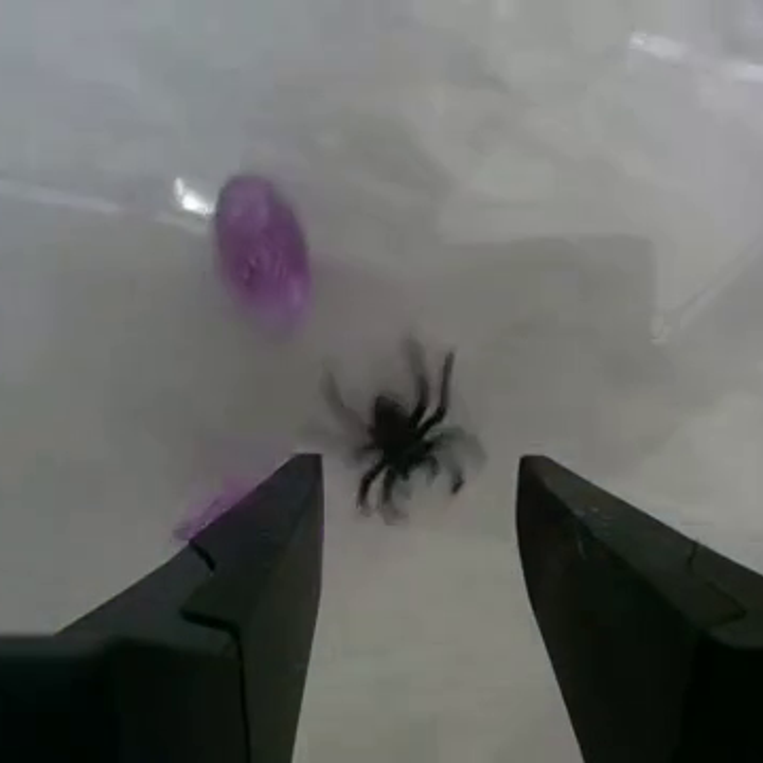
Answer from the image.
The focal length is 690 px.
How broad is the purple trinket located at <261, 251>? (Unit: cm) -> about 1.6cm
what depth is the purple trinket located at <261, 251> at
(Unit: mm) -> about 123mm
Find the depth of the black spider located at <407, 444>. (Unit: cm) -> about 13.7cm
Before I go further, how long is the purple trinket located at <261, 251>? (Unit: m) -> about 0.026m
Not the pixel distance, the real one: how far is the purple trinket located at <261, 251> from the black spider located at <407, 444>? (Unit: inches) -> about 1.8in
